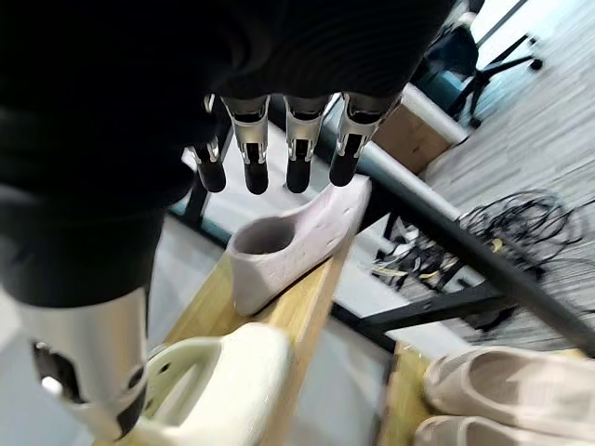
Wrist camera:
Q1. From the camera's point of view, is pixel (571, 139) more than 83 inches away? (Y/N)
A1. N

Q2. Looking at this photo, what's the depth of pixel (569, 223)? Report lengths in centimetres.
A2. About 113.7 centimetres from the camera.

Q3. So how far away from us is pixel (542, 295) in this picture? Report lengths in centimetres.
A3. Depth: 35.9 centimetres.

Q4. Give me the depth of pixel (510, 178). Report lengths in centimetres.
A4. 149.4 centimetres or so.

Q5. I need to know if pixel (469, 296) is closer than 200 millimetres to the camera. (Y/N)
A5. N

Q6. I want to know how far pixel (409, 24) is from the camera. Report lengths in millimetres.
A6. The depth is 63 millimetres.

